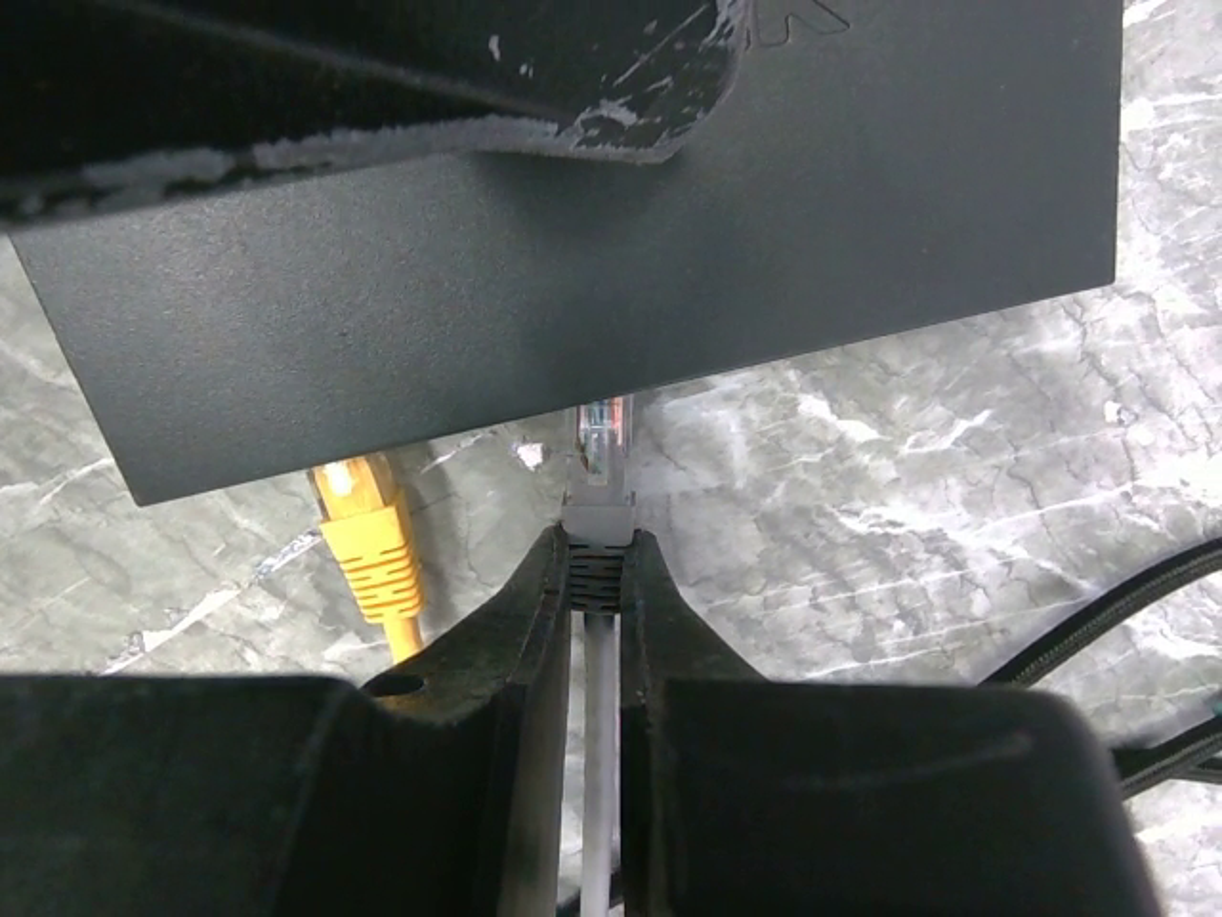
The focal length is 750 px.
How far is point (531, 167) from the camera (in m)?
0.10
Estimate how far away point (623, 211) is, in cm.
10.5
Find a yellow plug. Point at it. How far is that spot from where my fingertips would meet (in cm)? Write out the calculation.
Where the fingertips would meet: pixel (598, 548), depth ≈ 14.9 cm
Yellow plug: pixel (367, 524), depth ≈ 12.9 cm
Forward = object depth − fingertip depth = 12.9 − 14.9 = -2.0 cm
Right of the fingertips ≈ -3.9 cm
Down from the fingertips ≈ -0.6 cm
Straight-line distance = √(forward² + right² + down²) = √((-2.0)² + (-3.9)² + (-0.6)²) = 4.4 cm
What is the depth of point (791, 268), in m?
0.11
